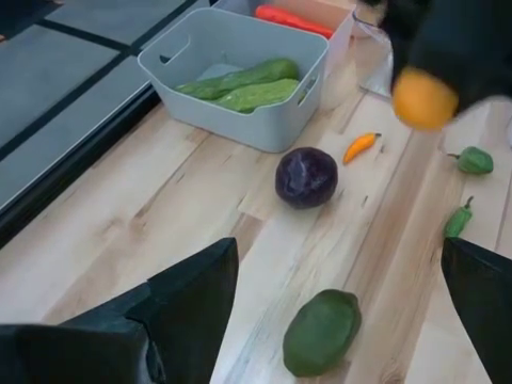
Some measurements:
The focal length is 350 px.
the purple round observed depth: 33.2cm
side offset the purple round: Left by 1.4cm
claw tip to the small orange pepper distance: 31.3cm
